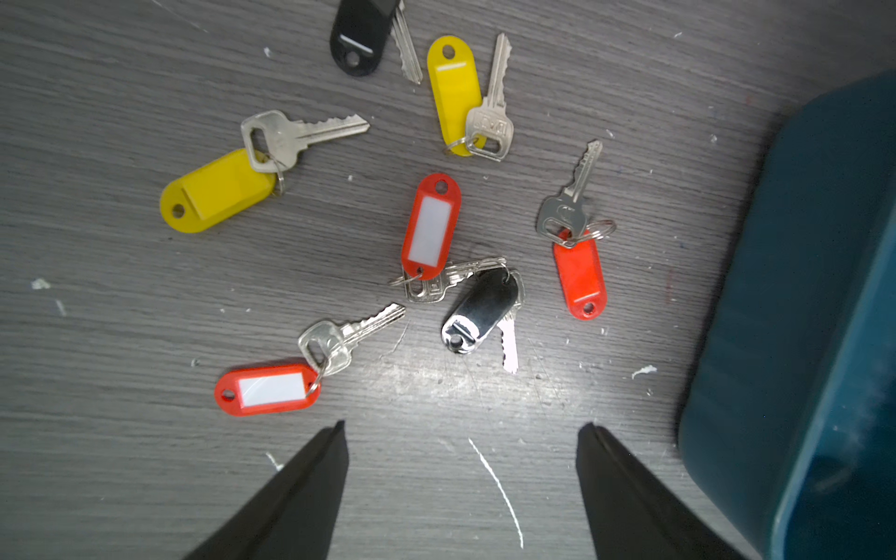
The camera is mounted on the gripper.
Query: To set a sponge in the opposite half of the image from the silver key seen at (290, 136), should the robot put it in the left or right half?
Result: right
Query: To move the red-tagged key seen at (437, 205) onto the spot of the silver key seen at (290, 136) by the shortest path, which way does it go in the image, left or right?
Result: left
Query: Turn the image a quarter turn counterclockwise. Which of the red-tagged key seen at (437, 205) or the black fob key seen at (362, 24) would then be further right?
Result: the red-tagged key
